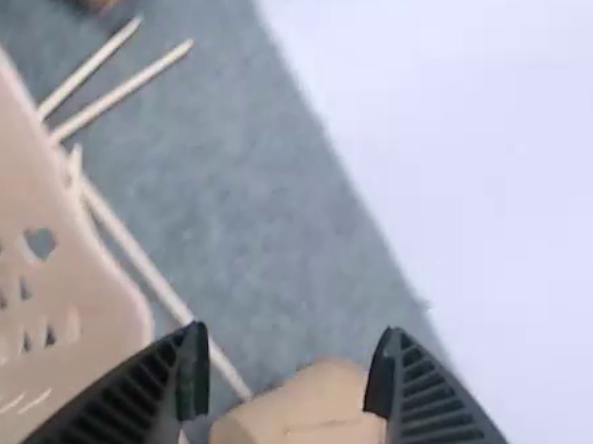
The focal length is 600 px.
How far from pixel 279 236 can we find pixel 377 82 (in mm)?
150

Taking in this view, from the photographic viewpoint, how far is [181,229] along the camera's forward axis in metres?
0.397

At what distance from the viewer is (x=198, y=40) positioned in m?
0.484

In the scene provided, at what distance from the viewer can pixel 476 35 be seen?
45.1cm

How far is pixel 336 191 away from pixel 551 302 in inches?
7.86

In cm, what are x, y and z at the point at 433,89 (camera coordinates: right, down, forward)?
(10.5, -10.3, 48.2)

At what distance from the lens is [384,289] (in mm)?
559

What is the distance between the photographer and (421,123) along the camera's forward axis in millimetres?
498

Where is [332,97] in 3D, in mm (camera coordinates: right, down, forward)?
(30, -107, 526)

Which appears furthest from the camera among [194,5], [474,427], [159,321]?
[194,5]

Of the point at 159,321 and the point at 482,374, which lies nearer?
the point at 159,321

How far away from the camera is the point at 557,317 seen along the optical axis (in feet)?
1.672

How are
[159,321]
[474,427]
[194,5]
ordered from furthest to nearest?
[194,5]
[159,321]
[474,427]

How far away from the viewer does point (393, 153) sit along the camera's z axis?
0.519 meters

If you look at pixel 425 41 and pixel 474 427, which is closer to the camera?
pixel 474 427

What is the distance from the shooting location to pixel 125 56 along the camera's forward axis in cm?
41.7

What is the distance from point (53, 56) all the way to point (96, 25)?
0.049 meters

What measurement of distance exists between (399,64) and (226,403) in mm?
292

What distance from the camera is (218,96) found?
47.9cm

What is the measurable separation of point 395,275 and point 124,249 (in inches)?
11.88

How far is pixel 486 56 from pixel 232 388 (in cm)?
29.7

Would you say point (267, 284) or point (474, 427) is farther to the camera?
point (267, 284)

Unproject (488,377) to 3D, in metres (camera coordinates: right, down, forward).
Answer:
(0.174, 0.141, 0.562)
